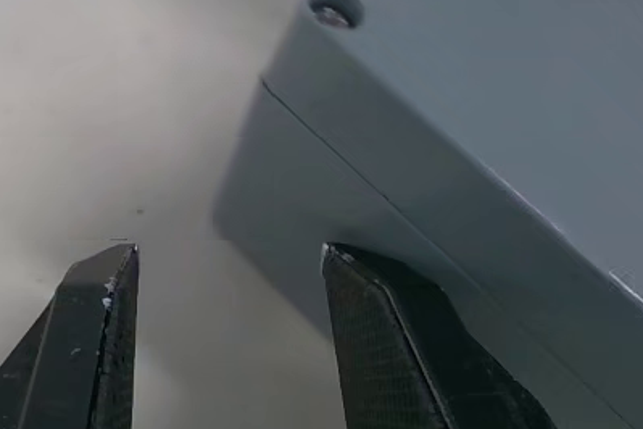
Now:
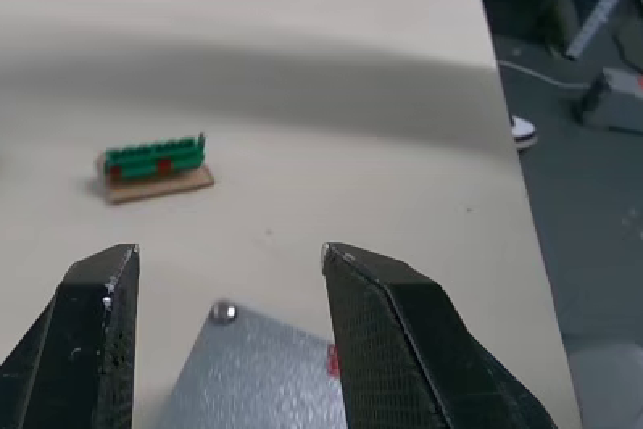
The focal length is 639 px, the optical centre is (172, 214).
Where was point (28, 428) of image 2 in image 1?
on the gripper
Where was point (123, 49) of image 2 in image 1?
out of view
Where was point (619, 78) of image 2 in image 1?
out of view
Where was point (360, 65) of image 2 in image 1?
out of view
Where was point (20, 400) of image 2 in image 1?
on the gripper
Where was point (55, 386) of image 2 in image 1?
on the gripper
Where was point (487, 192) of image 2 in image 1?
out of view
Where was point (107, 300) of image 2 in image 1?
on the gripper
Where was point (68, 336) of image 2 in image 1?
on the gripper
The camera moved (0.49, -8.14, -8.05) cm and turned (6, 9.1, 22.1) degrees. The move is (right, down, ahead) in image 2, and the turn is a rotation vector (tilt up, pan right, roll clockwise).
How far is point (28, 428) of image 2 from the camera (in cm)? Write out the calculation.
In image 1: it moves with the camera, so can't triangulate
Depth ≈ 6.1 cm
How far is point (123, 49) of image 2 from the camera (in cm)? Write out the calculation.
In image 1: out of view, so can't triangulate
Depth ≈ 33.6 cm
